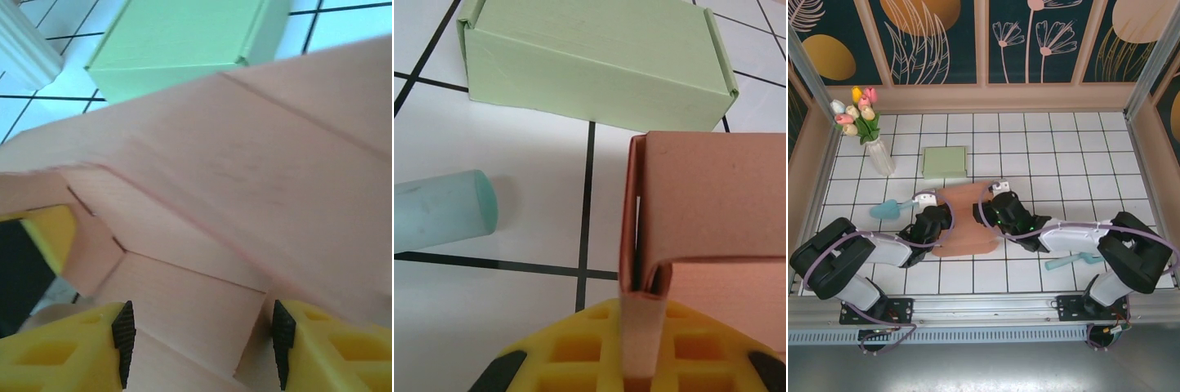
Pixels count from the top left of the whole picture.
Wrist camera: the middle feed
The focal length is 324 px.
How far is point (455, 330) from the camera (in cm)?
11.8
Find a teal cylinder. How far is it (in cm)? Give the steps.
Position in the image: (430, 216)
Edge pixels: (426, 179), (437, 244)
Apparent span = sqrt((437 - 426)**2 + (244 - 179)**2) = 66 px
Physical span ~ 2.3 cm
Depth = focal length * physical span / apparent span = 324 * 2.3 / 66 = 11.3 cm
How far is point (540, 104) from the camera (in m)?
0.185
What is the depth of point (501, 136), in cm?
17.1
